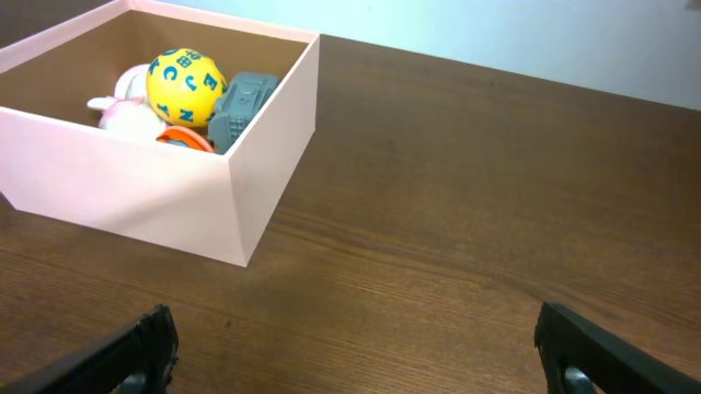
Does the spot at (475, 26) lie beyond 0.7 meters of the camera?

no

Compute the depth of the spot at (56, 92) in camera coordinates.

27.7 centimeters

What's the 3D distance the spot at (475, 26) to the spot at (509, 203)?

32.9 centimeters

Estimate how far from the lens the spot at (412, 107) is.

45.2 centimeters

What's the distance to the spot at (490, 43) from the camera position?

54.8 centimeters

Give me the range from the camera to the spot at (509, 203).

34.4 centimeters

